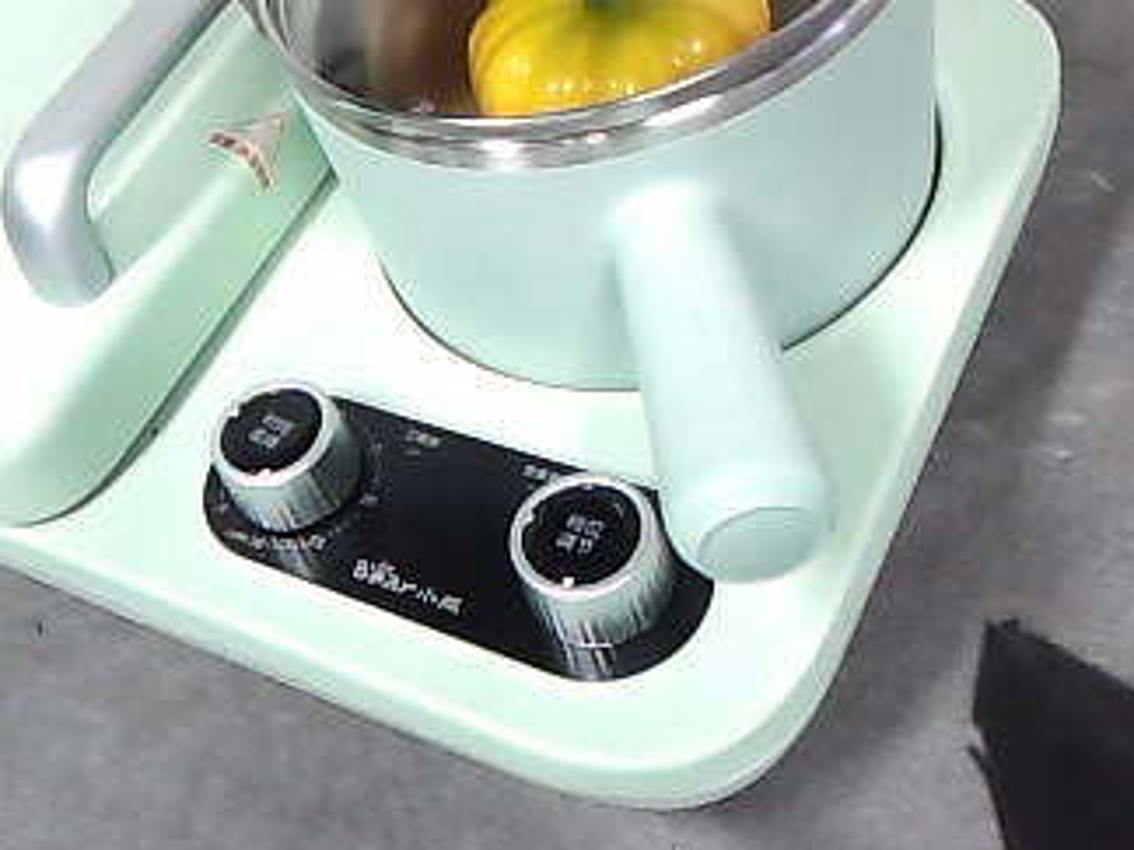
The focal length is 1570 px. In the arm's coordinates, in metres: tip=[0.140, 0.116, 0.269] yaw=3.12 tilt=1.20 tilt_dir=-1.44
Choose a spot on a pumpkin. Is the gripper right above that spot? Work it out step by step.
Pumpkin: at (600, 19)
Where the gripper would land: below the image
Error right in the image ≈ 0.007 m
Error up in the image ≈ 0.268 m
Image right, in the arm's axes = (cos(yaw), sin(yaw)) = (cos(3.12), sin(3.12)) = (-1.000, 0.022)
Image up, in the arm's axes = (-sin(yaw), cos(yaw)) = (-0.022, -1.000)
Move = error right × image right + error up × image up = 0.007 × (-1.000, 0.022) + 0.268 × (-0.022, -1.000) = (-0.013, -0.268) m
Goal = tip + move = (0.140, 0.116) + (-0.013, -0.268) = (0.127, -0.152) m
Length of the move = √((-0.013)² + (-0.268)²) = 0.268 m
Lined up (within 0.02 m)? 0.268 ≥ 0.02, so no
